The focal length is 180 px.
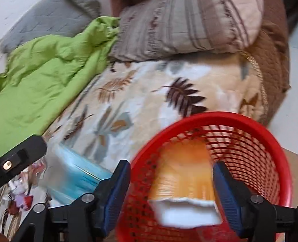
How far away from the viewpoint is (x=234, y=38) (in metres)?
0.250

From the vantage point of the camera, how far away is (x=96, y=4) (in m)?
0.817

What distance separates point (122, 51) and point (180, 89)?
1.264 ft

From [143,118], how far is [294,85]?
74.3 centimetres

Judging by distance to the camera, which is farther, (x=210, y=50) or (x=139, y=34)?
(x=139, y=34)

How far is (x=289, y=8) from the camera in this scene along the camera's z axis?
26.39 inches

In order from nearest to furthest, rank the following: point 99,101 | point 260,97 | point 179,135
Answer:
point 179,135 → point 260,97 → point 99,101

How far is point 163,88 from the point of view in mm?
342

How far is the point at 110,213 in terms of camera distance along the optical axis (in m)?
0.073

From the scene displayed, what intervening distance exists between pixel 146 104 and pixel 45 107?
0.600m

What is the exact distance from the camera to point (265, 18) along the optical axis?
276 mm

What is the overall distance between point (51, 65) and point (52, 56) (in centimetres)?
5.6

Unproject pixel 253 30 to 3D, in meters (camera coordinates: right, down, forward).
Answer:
(0.183, -0.165, 0.243)

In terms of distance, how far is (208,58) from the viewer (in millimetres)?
332

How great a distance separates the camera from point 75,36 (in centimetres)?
75.5

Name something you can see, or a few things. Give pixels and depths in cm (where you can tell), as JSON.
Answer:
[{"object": "orange medicine box", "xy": [183, 178]}, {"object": "red basket", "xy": [217, 117], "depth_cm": 20.0}, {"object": "blue packet", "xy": [77, 175]}]

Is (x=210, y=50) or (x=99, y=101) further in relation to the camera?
(x=99, y=101)

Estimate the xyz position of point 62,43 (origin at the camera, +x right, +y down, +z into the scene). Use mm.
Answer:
(-430, -367, 719)
